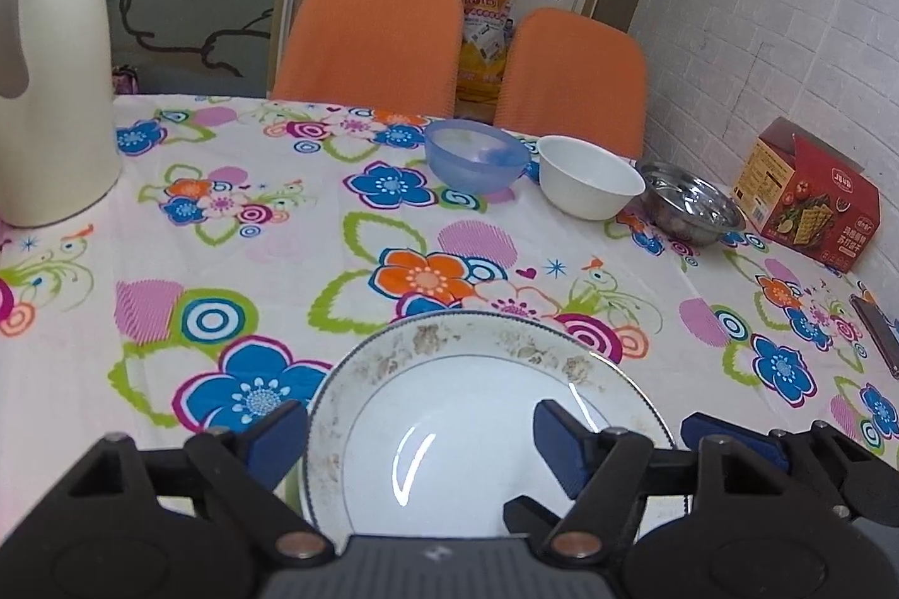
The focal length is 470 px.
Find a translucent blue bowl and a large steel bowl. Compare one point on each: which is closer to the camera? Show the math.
Translucent blue bowl: pixel (466, 163), depth: about 38.2 cm
Large steel bowl: pixel (673, 211), depth: about 42.9 cm
Depths: 38.2 < 42.9
Closer: translucent blue bowl
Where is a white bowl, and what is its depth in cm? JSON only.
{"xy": [592, 194], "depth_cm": 40.0}
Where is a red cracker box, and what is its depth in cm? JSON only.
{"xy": [810, 200], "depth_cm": 50.1}
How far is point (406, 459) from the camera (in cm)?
19.7
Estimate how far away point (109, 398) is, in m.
0.195
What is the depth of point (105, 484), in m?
0.072
